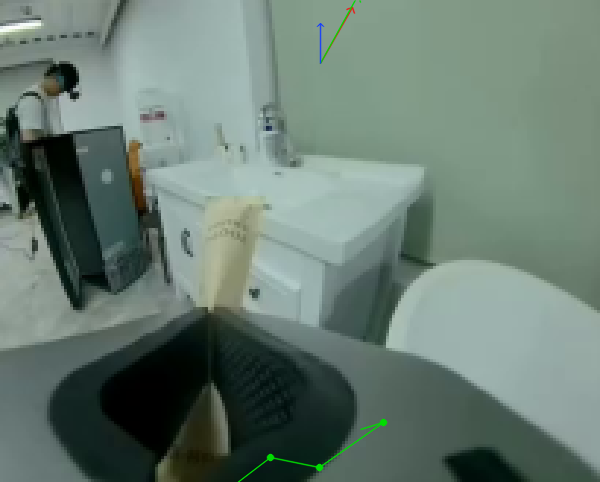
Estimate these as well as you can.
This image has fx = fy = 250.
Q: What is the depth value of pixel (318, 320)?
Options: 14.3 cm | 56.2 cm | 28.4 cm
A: 56.2 cm
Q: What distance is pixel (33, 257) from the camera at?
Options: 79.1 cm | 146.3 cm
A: 146.3 cm
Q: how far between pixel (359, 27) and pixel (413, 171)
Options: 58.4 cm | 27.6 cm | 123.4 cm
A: 58.4 cm
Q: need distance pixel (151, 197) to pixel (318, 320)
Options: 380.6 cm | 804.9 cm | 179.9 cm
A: 179.9 cm
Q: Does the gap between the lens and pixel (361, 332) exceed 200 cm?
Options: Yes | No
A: No
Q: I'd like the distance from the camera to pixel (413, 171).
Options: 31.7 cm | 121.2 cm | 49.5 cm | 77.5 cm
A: 77.5 cm
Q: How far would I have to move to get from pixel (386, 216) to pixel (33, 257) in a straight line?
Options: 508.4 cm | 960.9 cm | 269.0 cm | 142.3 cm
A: 269.0 cm
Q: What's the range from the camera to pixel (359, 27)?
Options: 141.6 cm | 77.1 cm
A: 77.1 cm
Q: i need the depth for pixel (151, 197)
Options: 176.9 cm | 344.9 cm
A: 176.9 cm
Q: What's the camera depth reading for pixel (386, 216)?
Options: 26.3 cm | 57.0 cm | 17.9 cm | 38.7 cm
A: 57.0 cm
